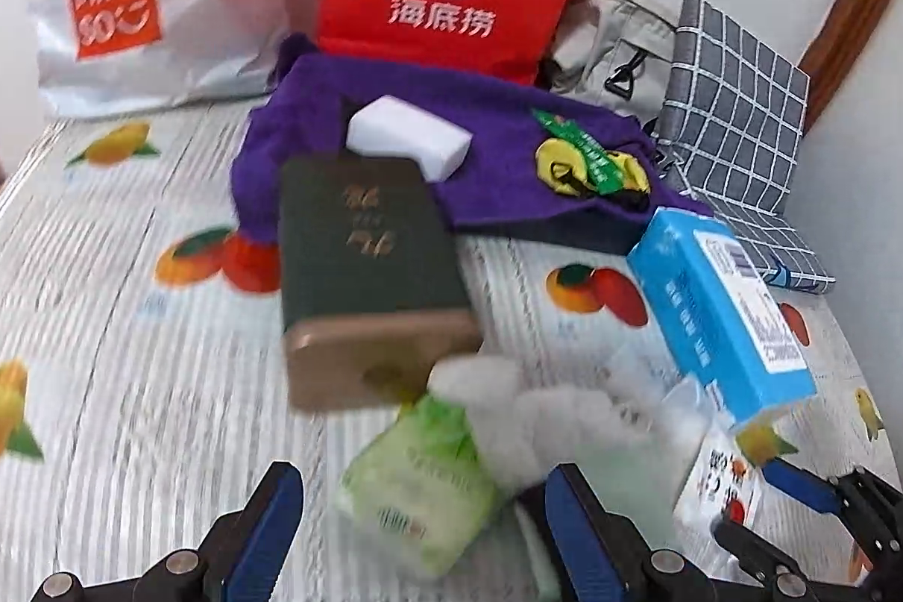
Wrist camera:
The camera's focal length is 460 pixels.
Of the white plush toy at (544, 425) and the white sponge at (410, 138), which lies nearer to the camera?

the white plush toy

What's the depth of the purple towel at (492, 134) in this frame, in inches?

approximately 14.9 inches

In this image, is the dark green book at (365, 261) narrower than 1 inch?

no

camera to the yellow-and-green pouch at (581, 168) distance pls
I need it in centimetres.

approximately 32.8 centimetres

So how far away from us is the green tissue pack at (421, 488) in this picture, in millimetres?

approximately 175 millimetres

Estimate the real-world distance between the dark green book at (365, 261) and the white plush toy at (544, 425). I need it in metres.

approximately 0.102 metres

